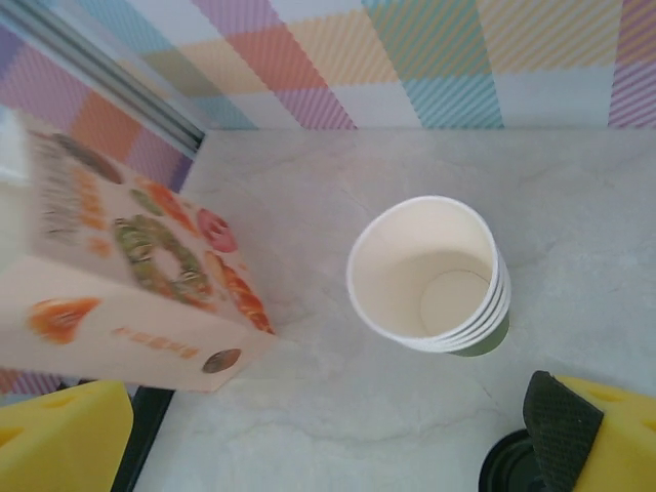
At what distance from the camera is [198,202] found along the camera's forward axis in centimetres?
61.8

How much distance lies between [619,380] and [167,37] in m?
0.553

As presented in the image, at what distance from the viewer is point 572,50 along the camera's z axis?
0.298 meters

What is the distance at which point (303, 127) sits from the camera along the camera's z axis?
557 mm

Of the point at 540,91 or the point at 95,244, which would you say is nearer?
the point at 95,244

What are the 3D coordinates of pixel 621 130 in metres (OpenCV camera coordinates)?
(0.263, -0.103, 0.351)

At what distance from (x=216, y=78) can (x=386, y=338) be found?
1.264 feet

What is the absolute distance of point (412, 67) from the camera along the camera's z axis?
0.373 metres

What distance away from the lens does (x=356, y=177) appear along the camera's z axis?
481 millimetres

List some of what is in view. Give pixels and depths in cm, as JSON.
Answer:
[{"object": "grey metal post", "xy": [114, 86], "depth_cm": 58.8}]

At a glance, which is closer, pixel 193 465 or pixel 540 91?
pixel 540 91

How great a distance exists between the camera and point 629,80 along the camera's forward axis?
305 millimetres

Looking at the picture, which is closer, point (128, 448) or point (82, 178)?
point (82, 178)

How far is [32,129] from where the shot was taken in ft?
1.103

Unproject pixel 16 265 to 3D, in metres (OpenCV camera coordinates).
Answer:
(-0.185, 0.011, 0.241)

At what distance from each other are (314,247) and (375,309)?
230 mm

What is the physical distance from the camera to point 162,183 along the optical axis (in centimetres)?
69.4

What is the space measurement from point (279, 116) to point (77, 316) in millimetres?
365
